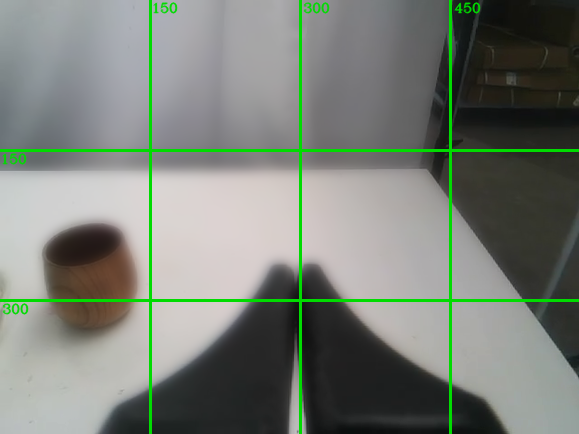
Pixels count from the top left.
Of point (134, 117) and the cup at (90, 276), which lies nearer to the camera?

cup at (90, 276)

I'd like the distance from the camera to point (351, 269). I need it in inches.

20.8

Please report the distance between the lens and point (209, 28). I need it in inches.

31.9

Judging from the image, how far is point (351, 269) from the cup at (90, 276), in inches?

11.2

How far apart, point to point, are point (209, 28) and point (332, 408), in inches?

33.0

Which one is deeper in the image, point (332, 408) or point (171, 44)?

point (171, 44)

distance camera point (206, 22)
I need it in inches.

31.6

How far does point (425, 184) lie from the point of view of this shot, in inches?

29.0

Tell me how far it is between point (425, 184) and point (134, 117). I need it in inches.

21.7

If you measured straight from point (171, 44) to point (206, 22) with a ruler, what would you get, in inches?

3.0

